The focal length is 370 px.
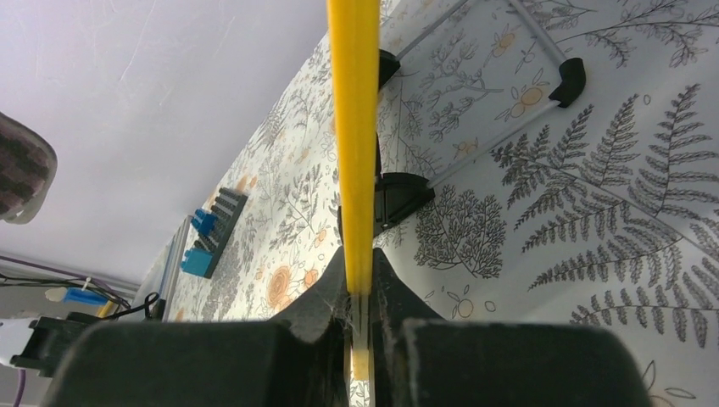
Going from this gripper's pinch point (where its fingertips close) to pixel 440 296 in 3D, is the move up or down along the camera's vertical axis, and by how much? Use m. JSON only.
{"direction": "down", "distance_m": 0.029}

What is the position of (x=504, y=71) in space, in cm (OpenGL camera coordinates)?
(8.8, 8.5, -22.8)

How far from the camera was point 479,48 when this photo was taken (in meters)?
0.26

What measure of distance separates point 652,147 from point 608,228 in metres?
0.04

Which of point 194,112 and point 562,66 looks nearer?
point 562,66

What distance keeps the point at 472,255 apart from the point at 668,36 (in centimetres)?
13.0

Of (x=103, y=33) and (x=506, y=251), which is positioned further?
(x=103, y=33)

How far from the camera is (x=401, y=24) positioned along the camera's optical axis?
36.8cm

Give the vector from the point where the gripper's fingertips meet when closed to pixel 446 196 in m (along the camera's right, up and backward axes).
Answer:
(0.051, 0.025, -0.074)

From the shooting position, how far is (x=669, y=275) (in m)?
0.12

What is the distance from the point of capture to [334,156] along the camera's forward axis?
0.36 meters

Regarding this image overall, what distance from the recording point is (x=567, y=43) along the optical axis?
19.8 centimetres

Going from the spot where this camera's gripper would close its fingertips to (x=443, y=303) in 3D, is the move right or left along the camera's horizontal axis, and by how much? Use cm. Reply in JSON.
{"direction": "right", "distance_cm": 4.3}

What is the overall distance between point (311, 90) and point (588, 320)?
440 mm

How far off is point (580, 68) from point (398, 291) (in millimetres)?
163

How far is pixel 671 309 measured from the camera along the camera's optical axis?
0.398 ft

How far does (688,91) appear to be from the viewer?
0.472ft

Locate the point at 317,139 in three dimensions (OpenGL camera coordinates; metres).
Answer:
(-0.051, 0.077, -0.412)

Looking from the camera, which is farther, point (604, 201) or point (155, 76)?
point (155, 76)

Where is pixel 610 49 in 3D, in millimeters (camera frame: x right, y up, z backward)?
(121, 77, -177)

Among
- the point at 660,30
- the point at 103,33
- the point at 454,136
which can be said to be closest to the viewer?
the point at 660,30

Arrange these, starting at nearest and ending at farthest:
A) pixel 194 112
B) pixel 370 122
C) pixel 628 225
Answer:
1. pixel 370 122
2. pixel 628 225
3. pixel 194 112

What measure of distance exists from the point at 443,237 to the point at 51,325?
590 millimetres

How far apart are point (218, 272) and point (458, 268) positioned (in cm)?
38.9

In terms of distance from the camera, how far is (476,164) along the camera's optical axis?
0.21 m

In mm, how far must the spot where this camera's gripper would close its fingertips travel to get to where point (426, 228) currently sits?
86

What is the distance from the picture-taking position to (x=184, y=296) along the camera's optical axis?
1.886ft
